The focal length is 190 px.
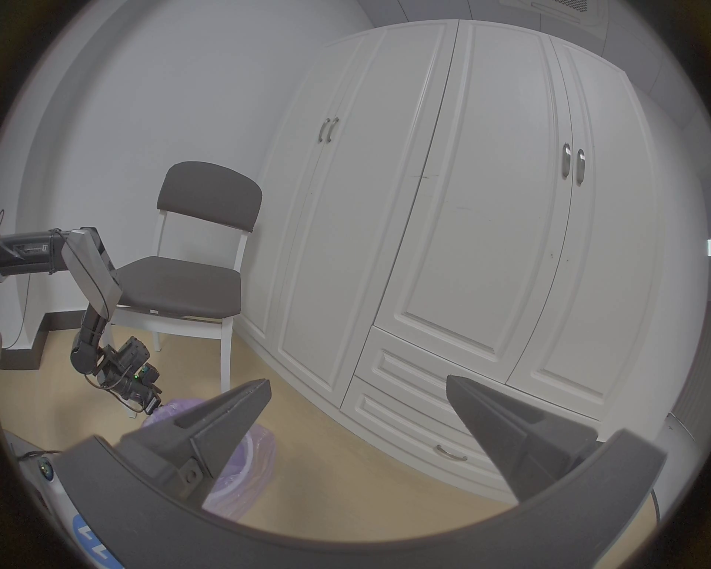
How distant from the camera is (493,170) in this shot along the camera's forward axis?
1.229 ft

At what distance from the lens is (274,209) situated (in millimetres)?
760

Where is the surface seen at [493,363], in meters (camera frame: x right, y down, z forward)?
(0.346, 0.195, 0.394)

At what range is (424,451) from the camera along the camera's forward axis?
1.563 feet

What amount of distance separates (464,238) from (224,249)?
47.21 inches

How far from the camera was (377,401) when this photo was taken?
1.818 feet

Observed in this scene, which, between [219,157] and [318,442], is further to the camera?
[219,157]

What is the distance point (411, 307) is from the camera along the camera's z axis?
49.8cm

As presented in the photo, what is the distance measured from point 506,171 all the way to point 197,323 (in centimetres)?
83.4

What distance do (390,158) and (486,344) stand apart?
577 millimetres

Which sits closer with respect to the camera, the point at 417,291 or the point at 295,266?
the point at 417,291

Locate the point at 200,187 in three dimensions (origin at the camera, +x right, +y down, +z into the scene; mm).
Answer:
(-551, -346, 519)

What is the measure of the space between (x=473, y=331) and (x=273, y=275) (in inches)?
29.23

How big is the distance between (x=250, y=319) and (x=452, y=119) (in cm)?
113.1

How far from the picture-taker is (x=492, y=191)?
1.258 ft

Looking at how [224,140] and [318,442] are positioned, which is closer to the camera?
[318,442]

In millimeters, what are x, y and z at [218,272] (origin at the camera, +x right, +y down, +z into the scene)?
(-464, -42, 566)

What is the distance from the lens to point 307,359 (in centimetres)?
69.1

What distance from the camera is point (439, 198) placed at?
1.473 ft

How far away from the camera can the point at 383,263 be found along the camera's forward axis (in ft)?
1.746

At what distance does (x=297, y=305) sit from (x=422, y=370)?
48.4 cm

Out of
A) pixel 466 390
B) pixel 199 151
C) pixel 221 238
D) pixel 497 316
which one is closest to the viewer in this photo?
pixel 466 390

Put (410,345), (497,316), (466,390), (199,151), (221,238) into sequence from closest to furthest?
(466,390), (497,316), (410,345), (199,151), (221,238)
